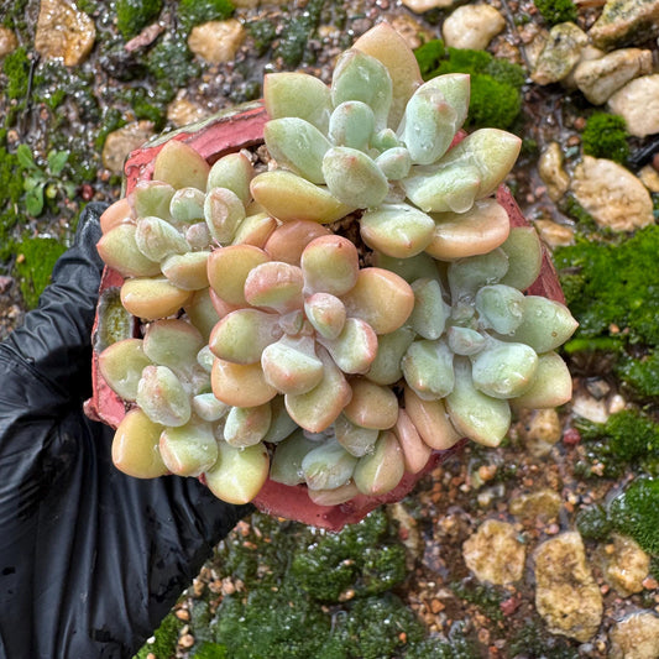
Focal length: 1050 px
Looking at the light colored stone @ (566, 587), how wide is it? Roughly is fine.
Approximately 2 cm
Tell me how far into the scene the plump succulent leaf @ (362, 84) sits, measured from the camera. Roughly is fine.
Approximately 24 cm
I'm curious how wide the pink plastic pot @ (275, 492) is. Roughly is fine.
Approximately 12 cm
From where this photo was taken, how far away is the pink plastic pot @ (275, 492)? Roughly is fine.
Approximately 29 cm
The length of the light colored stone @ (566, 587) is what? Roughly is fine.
Approximately 4 cm
